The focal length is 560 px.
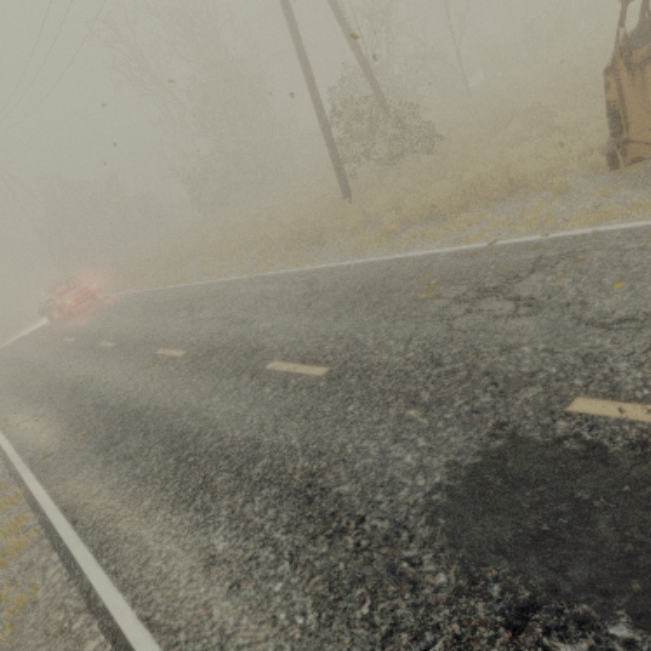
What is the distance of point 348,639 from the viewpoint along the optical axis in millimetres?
3487

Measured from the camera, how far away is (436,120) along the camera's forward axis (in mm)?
24196

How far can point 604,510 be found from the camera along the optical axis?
344cm

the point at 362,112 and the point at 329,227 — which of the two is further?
the point at 362,112

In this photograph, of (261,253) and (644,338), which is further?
(261,253)

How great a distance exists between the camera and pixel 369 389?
637cm

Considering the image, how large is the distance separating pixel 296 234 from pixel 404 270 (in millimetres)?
7154

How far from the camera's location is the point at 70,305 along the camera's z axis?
24796mm

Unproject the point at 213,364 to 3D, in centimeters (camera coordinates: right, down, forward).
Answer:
(-198, 74, 987)

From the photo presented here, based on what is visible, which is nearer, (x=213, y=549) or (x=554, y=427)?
(x=554, y=427)

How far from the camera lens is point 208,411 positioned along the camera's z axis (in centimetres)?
810

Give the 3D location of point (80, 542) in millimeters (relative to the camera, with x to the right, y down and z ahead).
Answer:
(-3040, 2701, 6619)

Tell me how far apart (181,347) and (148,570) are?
6942 millimetres

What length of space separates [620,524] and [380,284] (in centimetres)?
664

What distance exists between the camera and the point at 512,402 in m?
4.89

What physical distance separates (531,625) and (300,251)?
517 inches

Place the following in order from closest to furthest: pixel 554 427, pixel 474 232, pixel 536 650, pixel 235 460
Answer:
pixel 536 650
pixel 554 427
pixel 235 460
pixel 474 232

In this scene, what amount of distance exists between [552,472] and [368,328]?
4.35 metres

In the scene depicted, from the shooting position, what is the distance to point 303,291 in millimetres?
11437

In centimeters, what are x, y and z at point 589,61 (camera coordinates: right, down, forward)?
(803, -783, 1832)

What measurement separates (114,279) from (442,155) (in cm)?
2046

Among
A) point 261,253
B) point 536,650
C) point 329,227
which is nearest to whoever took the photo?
point 536,650

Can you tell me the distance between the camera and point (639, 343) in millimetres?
4834
